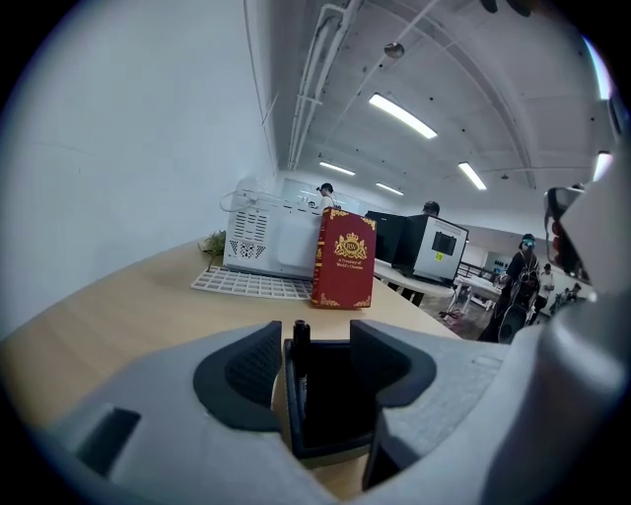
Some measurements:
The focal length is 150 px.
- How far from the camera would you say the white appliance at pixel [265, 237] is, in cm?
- 44.8 centimetres
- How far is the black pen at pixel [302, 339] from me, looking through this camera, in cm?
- 10.6 centimetres
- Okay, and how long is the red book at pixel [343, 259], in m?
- 0.280 metres
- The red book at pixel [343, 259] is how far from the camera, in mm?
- 412 millimetres
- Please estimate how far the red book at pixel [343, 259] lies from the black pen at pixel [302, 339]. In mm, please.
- 322 millimetres
